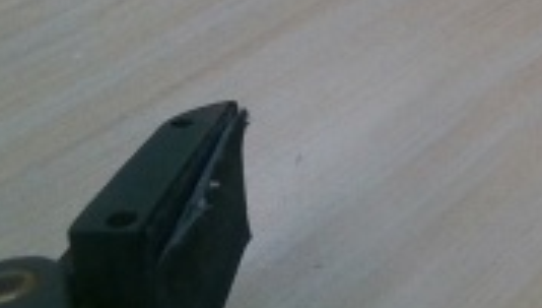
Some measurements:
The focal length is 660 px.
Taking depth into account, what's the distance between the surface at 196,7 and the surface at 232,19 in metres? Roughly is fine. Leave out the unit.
0.01

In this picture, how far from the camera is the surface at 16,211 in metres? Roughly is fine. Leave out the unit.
0.14

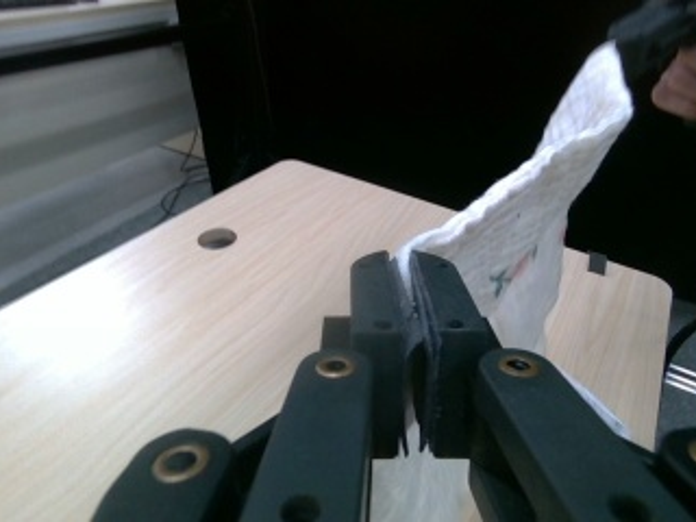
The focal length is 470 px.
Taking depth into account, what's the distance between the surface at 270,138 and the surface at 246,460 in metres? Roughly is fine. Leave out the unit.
1.55

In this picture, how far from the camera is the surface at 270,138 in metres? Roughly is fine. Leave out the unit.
1.53

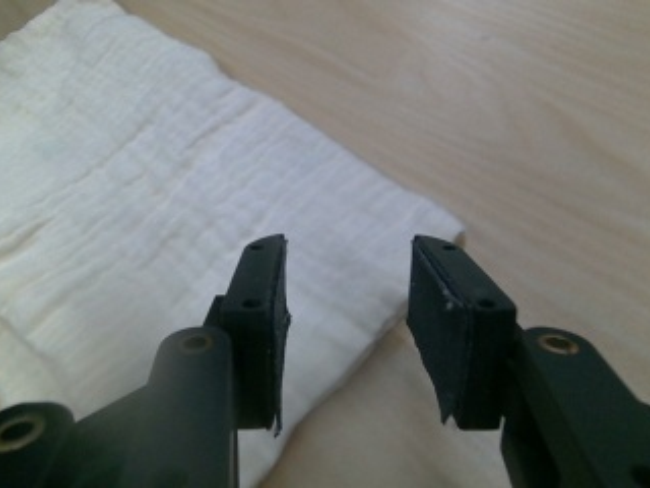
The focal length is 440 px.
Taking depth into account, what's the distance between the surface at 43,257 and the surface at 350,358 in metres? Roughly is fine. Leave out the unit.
0.13

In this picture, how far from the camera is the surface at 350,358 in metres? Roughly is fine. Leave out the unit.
0.13

